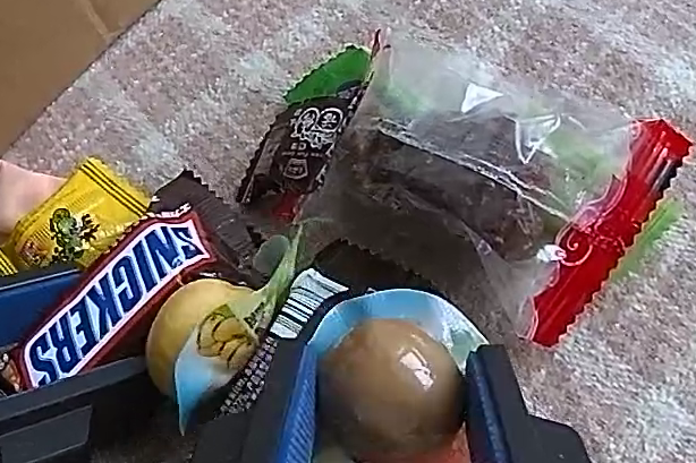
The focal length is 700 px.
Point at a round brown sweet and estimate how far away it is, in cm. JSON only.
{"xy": [388, 388], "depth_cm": 11.3}
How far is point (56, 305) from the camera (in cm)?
15.0
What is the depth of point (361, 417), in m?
0.113
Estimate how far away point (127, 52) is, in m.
0.215
